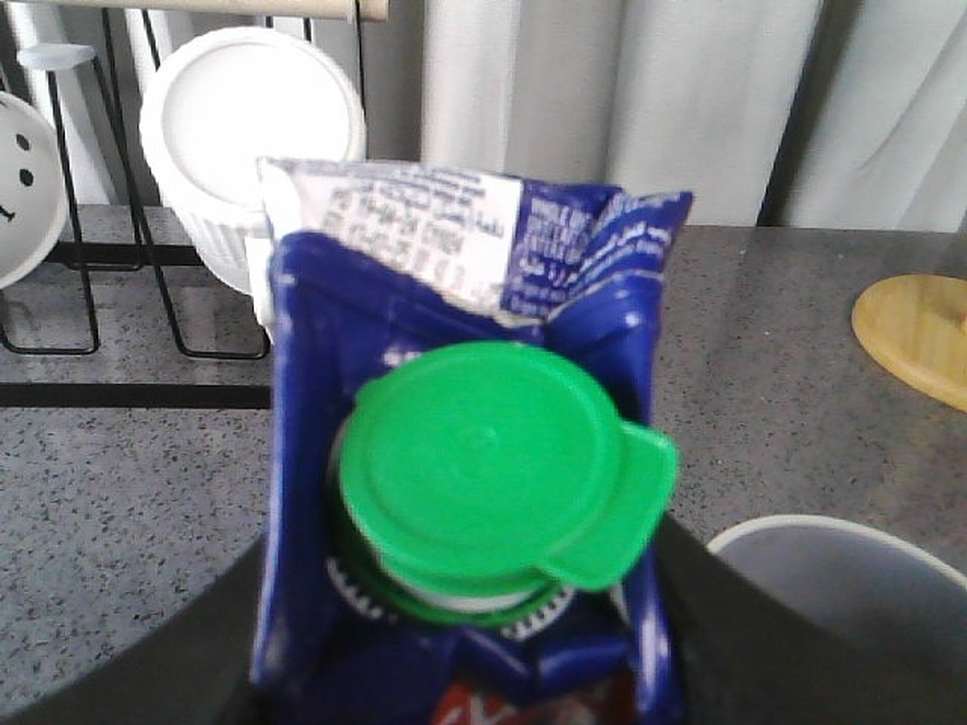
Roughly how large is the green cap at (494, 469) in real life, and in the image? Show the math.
Actual span ≈ 3.4 cm
Endpoints: (340, 469), (674, 469)
Span in the image = 674 - 340 = 334 px
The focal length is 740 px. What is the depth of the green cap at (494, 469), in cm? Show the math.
Distance = focal length · actual span / span in the image = 740 · 3.4 / 334 = 7.5 cm
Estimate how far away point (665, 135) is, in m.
0.50
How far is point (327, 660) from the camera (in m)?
0.08
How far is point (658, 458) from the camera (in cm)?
7.6
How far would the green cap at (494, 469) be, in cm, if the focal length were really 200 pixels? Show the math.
Distance = focal length · actual span / span in the image = 200 · 3.4 / 334 = 2.0 cm
